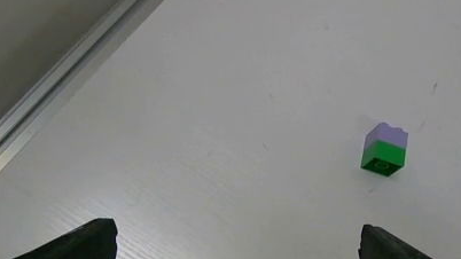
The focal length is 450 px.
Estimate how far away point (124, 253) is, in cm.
38.4
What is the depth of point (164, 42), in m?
0.45
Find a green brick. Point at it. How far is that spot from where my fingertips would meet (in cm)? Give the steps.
Where the fingertips would meet: at (235, 233), depth ≈ 14.9 cm
Green brick: at (384, 158), depth ≈ 43.1 cm
Forward = object depth - fingertip depth = 43.1 - 14.9 = 28.2 cm
Right of the fingertips ≈ 13.2 cm
Down from the fingertips ≈ -4.0 cm
Total distance = √(forward² + right² + down²) = √(28.2² + 13.2² + (-4.0)²) = 31.4 cm
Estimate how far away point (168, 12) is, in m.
0.47
